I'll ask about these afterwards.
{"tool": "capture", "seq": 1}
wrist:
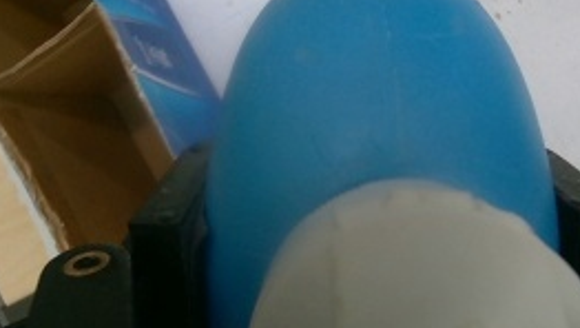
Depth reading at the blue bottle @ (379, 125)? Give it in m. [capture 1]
0.074 m

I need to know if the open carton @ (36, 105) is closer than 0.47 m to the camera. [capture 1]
yep

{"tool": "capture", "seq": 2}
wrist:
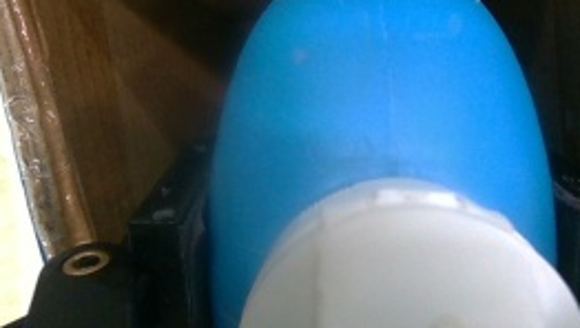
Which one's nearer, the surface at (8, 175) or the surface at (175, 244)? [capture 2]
the surface at (175, 244)

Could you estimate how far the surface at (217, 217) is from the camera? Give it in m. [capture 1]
0.083 m

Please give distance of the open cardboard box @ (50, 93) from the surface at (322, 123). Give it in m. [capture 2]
0.044 m

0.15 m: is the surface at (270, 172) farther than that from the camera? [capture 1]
nope

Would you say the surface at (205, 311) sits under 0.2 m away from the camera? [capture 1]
yep

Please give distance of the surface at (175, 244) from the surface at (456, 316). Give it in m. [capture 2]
0.040 m

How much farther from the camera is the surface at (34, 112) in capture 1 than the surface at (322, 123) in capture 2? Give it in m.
0.274 m

